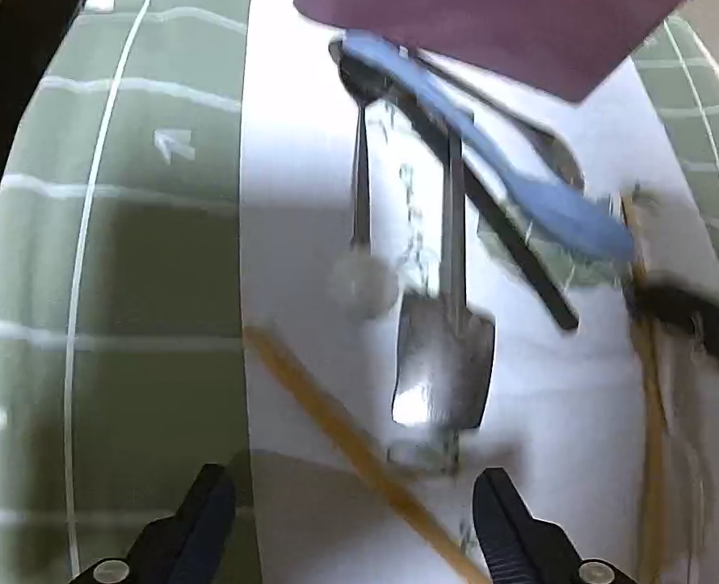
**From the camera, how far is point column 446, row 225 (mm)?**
187

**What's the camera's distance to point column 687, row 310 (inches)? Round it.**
7

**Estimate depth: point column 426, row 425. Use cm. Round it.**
15

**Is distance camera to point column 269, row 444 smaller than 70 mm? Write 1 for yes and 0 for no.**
0

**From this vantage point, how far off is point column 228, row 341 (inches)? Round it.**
5

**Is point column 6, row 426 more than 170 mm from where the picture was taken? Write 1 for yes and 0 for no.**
0

